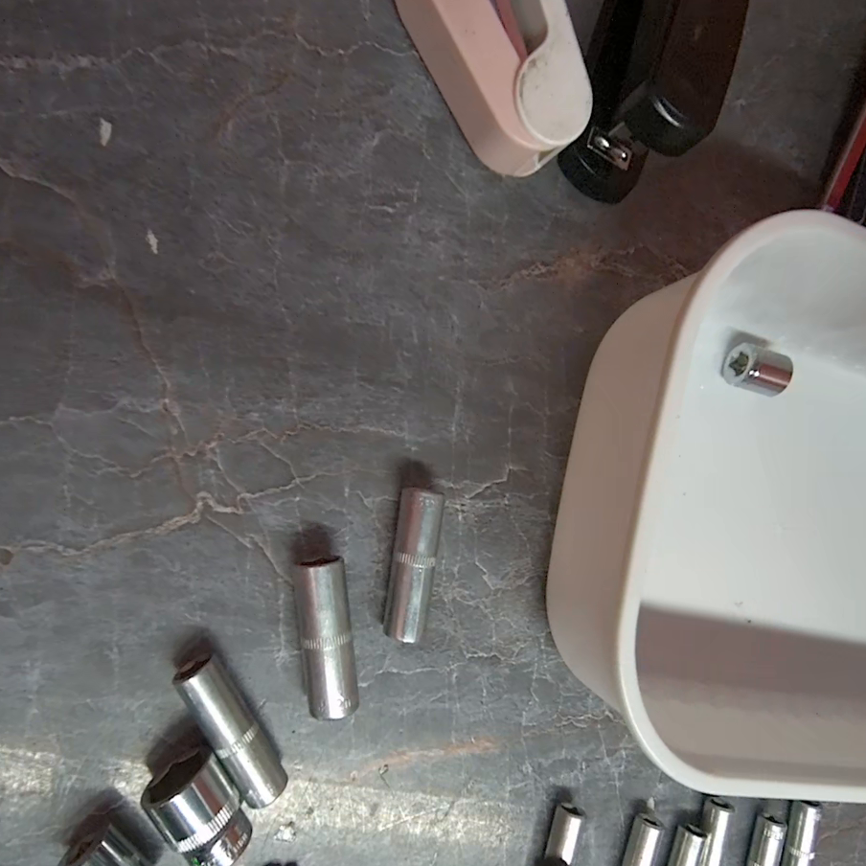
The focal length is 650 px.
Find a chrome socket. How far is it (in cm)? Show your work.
Location: (230, 724)
Opposite edges: (189, 661), (275, 799)
Apparent size = √((275 - 189)² + (799 - 661)²) = 163 px
Actual size ≈ 5.1 cm
Distance from the camera = focal length × actual size / apparent size = 650 × 5.1 / 163 = 20.3 cm
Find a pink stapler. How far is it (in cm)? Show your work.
Location: (491, 34)
Opposite edges: (432, 76), (572, 32)
Apparent size = √((572 - 432)² + (76 - 32)²) = 147 px
Actual size ≈ 4.4 cm
Distance from the camera = focal length × actual size / apparent size = 650 × 4.4 / 147 = 19.5 cm
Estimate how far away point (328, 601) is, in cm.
20.4
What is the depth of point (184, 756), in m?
0.21
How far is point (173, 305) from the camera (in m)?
0.19
